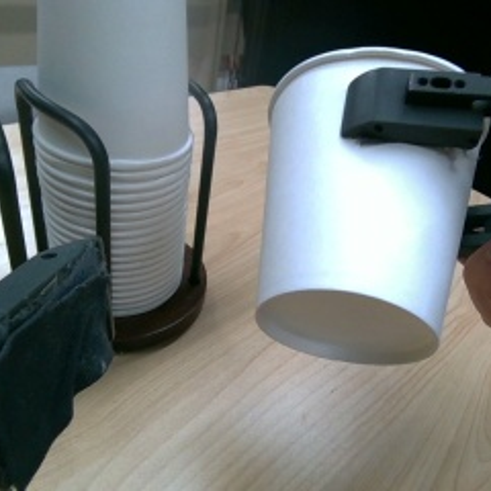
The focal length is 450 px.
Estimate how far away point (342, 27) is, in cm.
120.3
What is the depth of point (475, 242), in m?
0.176
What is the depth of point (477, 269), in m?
0.164
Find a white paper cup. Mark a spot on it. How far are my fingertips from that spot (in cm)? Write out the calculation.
Where the fingertips would meet: at (322, 275), depth: about 11.4 cm
White paper cup: at (363, 224), depth: about 11.9 cm
Ahead = object depth - fingertip depth = 11.9 - 11.4 = 0.5 cm
Right of the fingertips: about 1.1 cm
Down from the fingertips: about -1.3 cm
Straight-line distance = sqrt(ahead^2 + right^2 + down^2) = sqrt(0.5^2 + 1.1^2 + (-1.3)^2) = 1.8 cm
